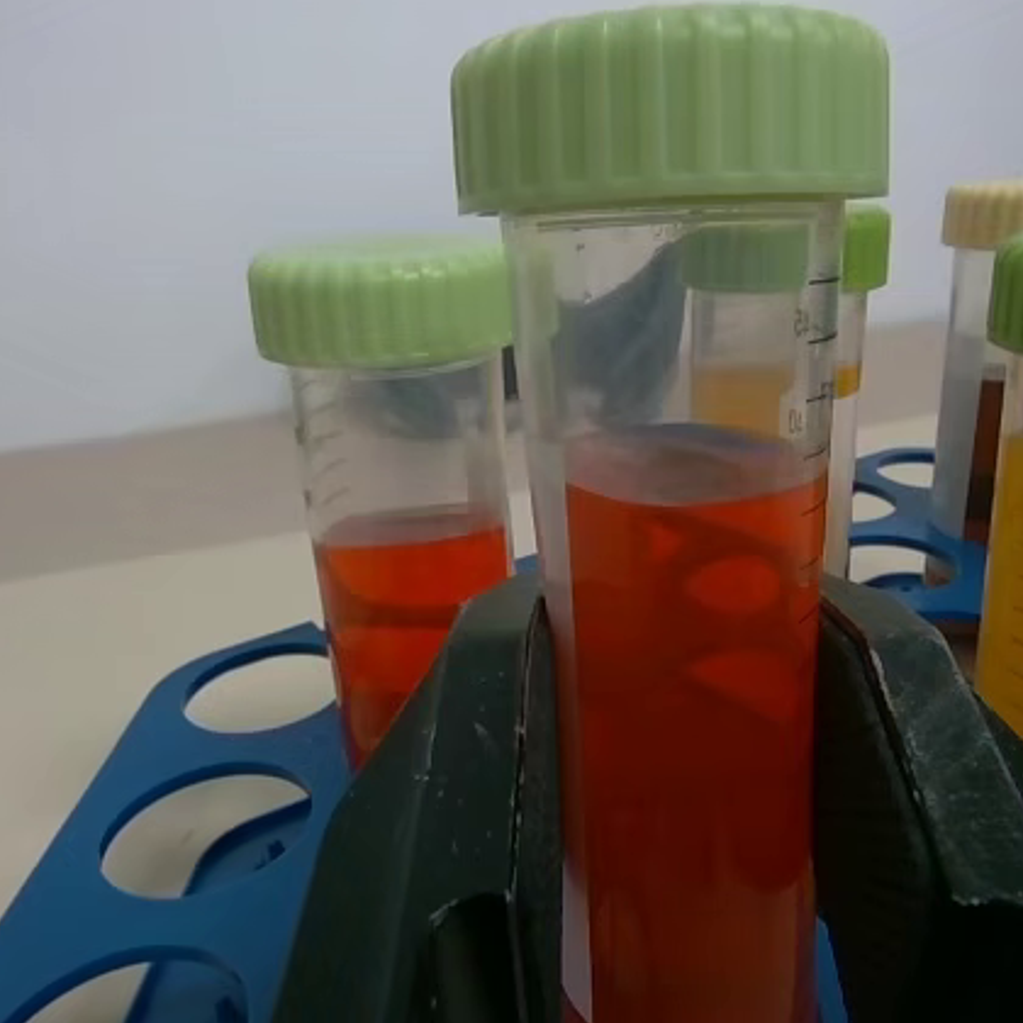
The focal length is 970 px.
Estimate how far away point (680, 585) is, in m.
0.074
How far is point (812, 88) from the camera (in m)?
0.064
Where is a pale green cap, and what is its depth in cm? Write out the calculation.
Location: (415, 298)
Edge pixels: (375, 242), (385, 366)
Span in the image = √((385 - 375)² + (366 - 242)²) = 124 px
Physical span ≈ 1.6 cm
Distance from the camera = focal length × physical span / span in the image = 970 × 1.6 / 124 = 12.5 cm
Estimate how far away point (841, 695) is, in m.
0.077
